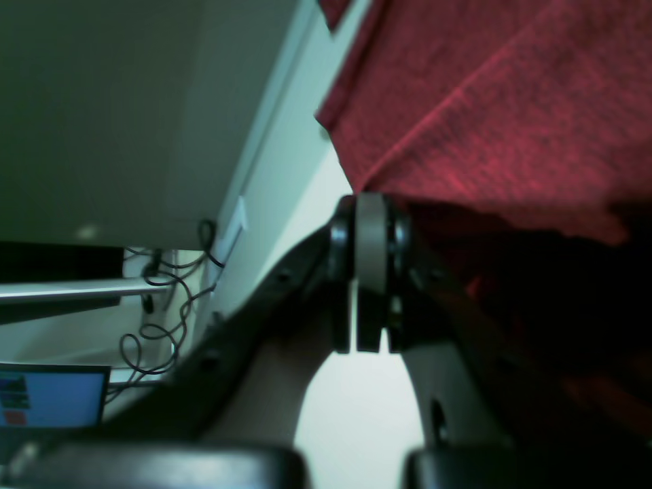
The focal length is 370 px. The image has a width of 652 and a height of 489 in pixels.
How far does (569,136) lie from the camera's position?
14.3 cm

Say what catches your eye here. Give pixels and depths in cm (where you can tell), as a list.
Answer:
- screen [15,400]: 86.1 cm
- T-shirt [572,102]

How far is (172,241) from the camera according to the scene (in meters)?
0.764

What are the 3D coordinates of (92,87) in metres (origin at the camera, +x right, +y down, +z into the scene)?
(-0.296, -0.202, 0.510)

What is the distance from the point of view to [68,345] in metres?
1.751

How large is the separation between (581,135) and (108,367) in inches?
35.92

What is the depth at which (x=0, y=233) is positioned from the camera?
0.655 meters

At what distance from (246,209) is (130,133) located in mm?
192

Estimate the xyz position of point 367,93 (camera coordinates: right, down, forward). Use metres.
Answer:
(0.037, -0.131, 0.319)

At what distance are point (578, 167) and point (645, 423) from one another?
0.328 ft

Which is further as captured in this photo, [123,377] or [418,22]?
[123,377]

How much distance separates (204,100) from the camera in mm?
553

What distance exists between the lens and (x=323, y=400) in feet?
1.163

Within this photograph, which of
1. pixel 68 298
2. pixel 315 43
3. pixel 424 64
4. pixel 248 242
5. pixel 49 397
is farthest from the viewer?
pixel 68 298

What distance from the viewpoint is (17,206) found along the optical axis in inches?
24.53

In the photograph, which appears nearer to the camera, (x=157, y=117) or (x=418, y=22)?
(x=418, y=22)

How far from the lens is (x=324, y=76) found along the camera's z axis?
40.0cm

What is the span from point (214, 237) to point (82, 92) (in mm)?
328
